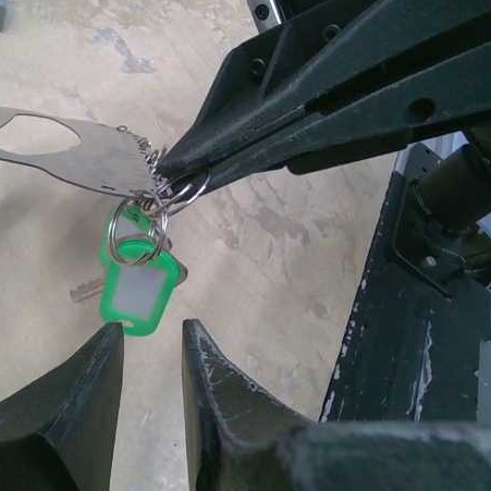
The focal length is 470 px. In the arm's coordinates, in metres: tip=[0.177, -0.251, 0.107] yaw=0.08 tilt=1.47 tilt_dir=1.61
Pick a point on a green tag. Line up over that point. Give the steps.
Green tag: pixel (138, 293)
Where the gripper would land: (151, 333)
Gap right in the image ~ -0.007 m
Gap up in the image ~ 0.009 m
Image right, in the arm's axes = (cos(yaw), sin(yaw)) = (cos(0.08), sin(0.08)) = (0.997, 0.080)
Image up, in the arm's axes = (-sin(yaw), cos(yaw)) = (-0.080, 0.997)
Move = gap right * image right + gap up * image up = -0.007 * (0.997, 0.080) + 0.009 * (-0.080, 0.997) = (-0.008, 0.008) m
New position = tip + move = (0.177, -0.251) + (-0.008, 0.008) = (0.169, -0.243) m
Length of the move = sqrt((-0.008)**2 + 0.008**2) = 0.011 m
Lined up before moving (within 0.02 m)? 0.011 < 0.02, so yes
